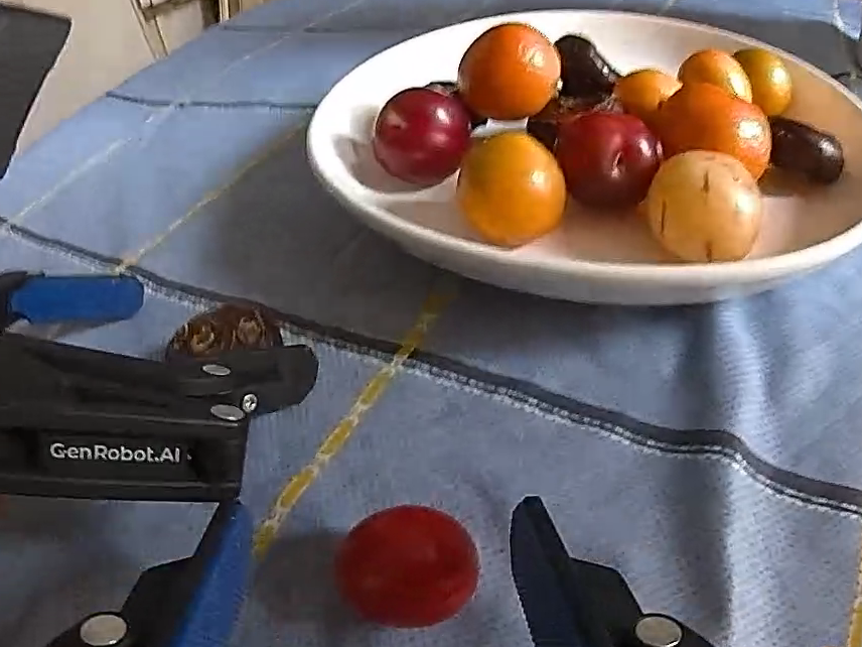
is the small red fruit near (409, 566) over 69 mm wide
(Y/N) N
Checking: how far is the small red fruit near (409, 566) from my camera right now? approx. 12.5 cm
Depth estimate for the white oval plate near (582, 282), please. approx. 16.2 cm
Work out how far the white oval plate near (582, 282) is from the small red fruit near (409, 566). approx. 8.8 cm
